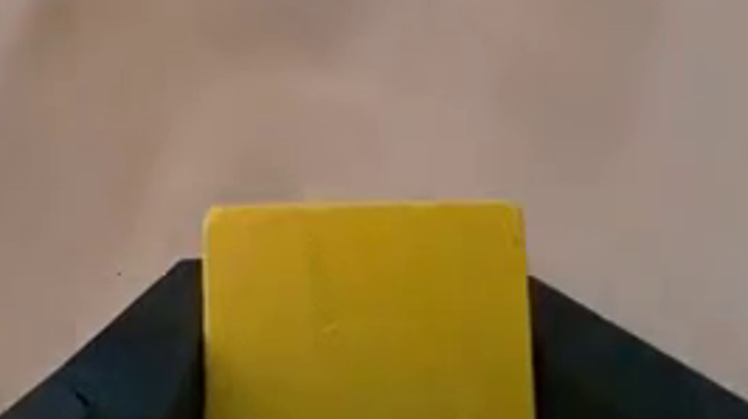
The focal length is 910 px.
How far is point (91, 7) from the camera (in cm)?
21.7
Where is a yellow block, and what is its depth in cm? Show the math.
Position in the image: (372, 395)
Opposite edges: (207, 370), (530, 365)
Apparent size = √((530 − 207)² + (370 − 365)²) = 323 px
Actual size ≈ 2.9 cm
Depth = focal length × actual size ÷ apparent size = 910 × 2.9 ÷ 323 = 8.2 cm
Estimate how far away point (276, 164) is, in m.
0.19
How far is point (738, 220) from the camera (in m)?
0.17
